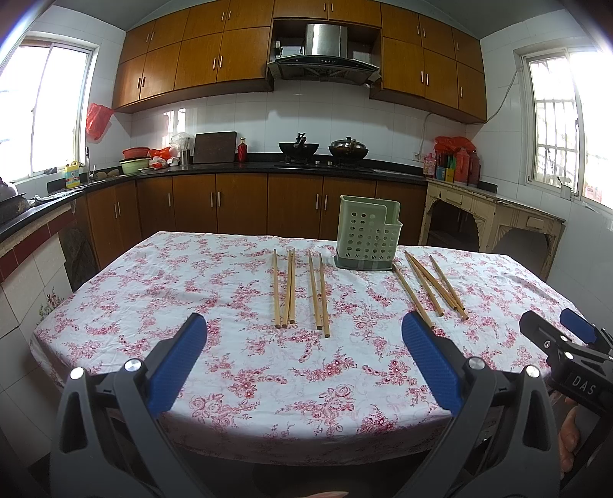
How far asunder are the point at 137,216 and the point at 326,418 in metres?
2.07

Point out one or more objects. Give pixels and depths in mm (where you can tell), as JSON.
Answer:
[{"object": "pale green perforated utensil holder", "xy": [369, 238], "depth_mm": 466}, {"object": "black counter", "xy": [230, 169], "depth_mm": 1531}, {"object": "stove", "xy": [300, 164]}, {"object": "cream side table", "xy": [494, 215], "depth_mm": 820}]

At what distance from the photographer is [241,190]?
1585 mm

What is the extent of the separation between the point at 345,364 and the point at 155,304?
302 millimetres

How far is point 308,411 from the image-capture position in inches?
7.68

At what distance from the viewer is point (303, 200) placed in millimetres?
1620

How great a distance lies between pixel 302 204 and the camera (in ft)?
5.36

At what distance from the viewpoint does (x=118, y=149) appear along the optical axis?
67.97 inches

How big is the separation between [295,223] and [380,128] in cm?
124.9

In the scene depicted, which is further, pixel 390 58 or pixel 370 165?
pixel 370 165

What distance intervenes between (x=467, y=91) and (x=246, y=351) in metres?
2.48

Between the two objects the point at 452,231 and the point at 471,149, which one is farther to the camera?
the point at 471,149

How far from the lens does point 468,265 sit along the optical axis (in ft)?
1.80

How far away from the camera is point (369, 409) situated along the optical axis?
0.20 m

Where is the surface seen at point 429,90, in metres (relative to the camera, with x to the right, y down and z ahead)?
(1.040, -1.336, 1.437)

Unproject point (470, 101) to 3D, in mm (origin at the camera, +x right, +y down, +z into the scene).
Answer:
(1506, -1359, 1430)

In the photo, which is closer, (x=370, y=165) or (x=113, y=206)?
(x=113, y=206)

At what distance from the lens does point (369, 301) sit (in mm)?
384
